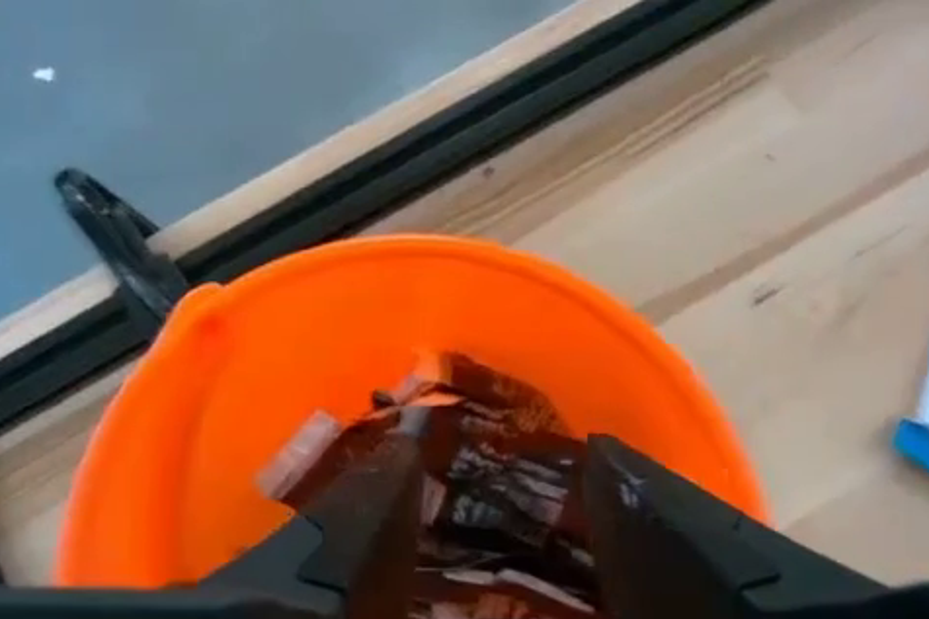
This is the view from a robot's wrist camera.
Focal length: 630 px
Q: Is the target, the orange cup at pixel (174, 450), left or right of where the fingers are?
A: Left, no doubt.
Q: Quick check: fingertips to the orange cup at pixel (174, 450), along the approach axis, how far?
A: Still 41 mm.
